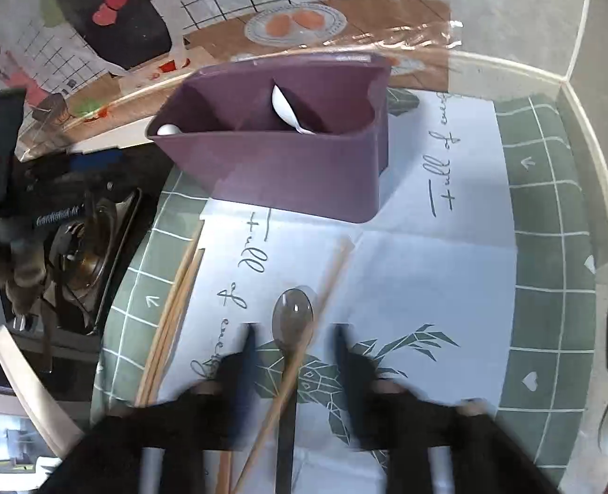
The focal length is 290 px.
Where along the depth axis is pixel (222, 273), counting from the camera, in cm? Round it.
26 centimetres

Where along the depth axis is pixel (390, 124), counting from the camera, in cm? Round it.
27 centimetres

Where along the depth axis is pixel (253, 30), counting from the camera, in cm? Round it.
26 centimetres

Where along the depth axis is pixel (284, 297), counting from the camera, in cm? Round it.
23 centimetres

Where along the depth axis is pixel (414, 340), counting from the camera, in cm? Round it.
19 centimetres

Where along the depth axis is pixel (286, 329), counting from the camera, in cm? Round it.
22 centimetres

